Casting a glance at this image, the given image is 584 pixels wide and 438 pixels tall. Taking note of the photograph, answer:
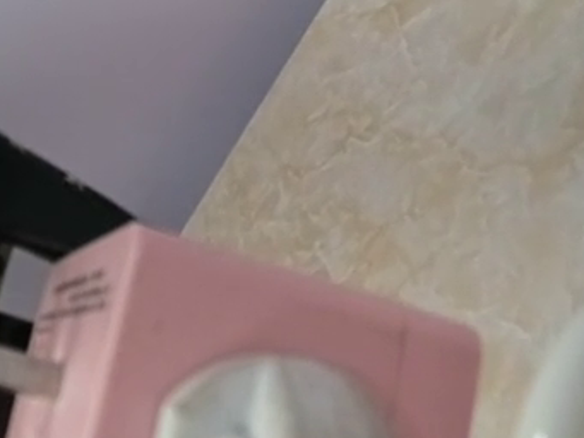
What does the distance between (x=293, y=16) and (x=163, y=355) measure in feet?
1.948

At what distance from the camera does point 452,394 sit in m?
0.130

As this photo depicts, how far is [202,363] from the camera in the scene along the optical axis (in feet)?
0.363

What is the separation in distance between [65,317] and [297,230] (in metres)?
0.423

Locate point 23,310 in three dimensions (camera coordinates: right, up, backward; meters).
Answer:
(-0.223, -0.077, -0.708)

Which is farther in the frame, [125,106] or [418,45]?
[125,106]

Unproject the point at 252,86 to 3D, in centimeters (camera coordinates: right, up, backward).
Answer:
(-3.1, 10.5, -68.8)

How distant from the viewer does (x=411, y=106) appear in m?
0.512

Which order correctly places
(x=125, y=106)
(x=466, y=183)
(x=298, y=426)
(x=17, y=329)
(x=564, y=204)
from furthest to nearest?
(x=125, y=106), (x=466, y=183), (x=564, y=204), (x=17, y=329), (x=298, y=426)

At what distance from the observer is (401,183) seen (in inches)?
19.36

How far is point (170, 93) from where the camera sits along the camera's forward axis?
2.183 feet

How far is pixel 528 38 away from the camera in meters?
0.454

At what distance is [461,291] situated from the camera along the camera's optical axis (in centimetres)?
42.5

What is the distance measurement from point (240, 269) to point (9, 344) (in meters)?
0.094

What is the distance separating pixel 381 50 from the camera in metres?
0.559

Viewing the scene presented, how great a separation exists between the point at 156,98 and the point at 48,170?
0.517m

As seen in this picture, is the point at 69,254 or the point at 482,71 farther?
the point at 482,71
